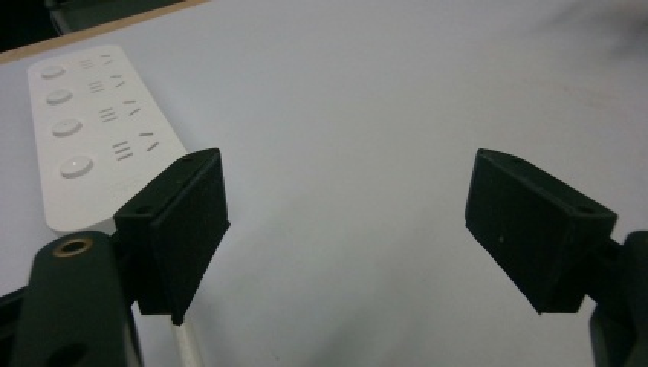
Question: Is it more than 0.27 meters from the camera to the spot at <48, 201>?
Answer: no

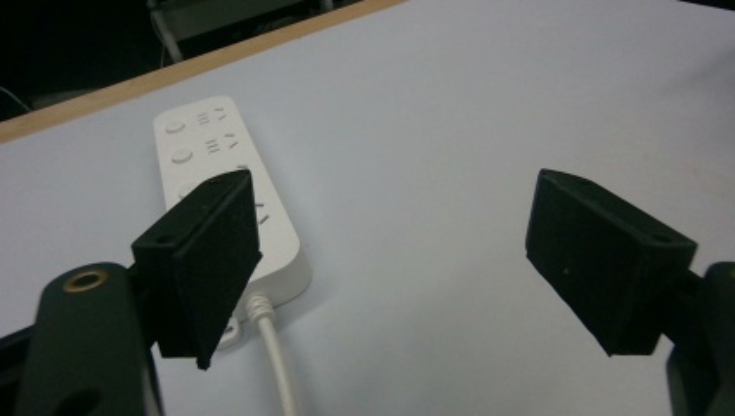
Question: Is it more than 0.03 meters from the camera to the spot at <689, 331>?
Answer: yes

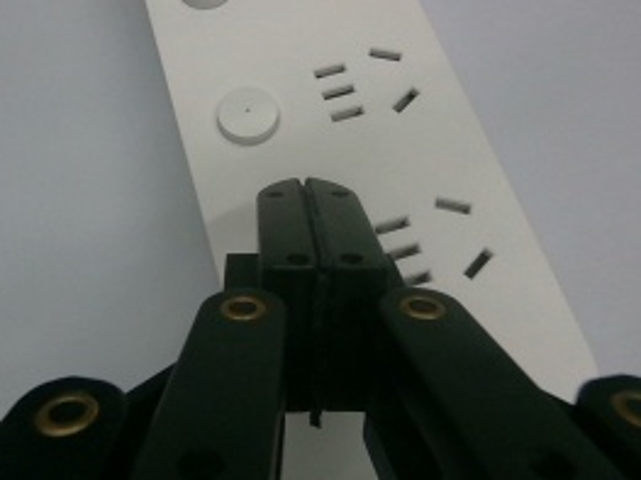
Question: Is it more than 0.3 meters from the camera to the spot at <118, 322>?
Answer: no

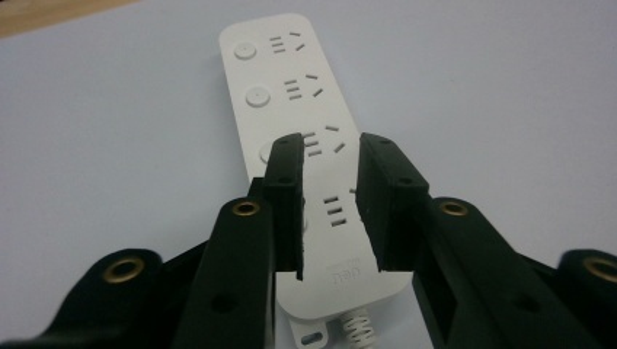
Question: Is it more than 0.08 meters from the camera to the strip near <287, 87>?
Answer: yes

